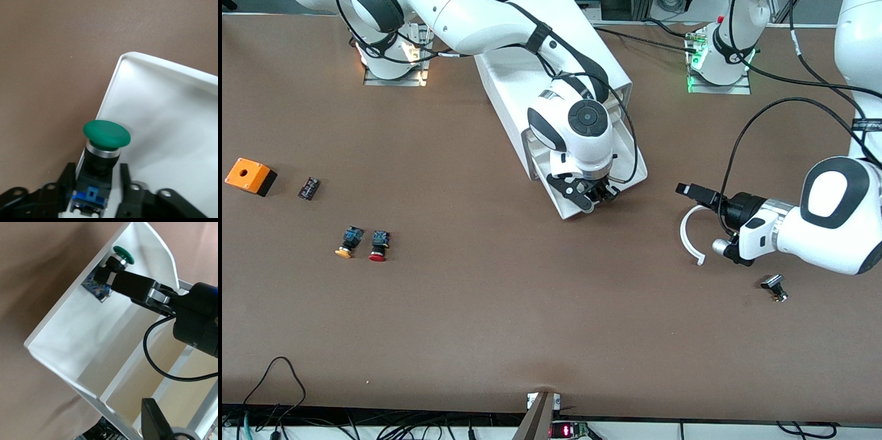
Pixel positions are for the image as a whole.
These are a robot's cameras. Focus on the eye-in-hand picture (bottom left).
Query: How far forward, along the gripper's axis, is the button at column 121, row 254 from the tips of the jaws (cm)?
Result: Estimated 21.0 cm.
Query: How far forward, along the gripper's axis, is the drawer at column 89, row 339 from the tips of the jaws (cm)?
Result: Estimated 28.8 cm.
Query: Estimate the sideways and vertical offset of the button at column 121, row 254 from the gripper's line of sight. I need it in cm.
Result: Slide 6.4 cm to the right and 12.2 cm up.
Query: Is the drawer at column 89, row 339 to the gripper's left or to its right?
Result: Right for the drawer at column 89, row 339.
